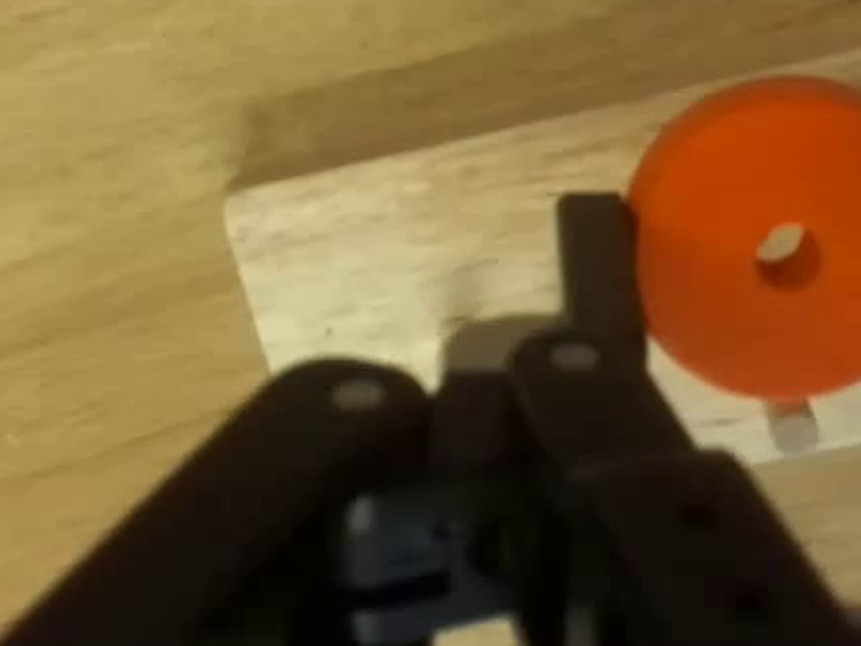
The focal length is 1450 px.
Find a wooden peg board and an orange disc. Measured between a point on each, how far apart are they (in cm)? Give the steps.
Wooden peg board: at (396, 242), depth ≈ 19.6 cm
Orange disc: at (792, 209), depth ≈ 16.6 cm
Offset across the image ≈ 4.8 cm
Depth offset = 19.6 − 16.6 = 3.0 cm
Straight-line distance = √(offset across the image² + depth offset²) = √(4.8² + 3.0²) = 5.7 cm
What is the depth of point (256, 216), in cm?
19.6
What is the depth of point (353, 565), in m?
0.113
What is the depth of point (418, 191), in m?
0.194
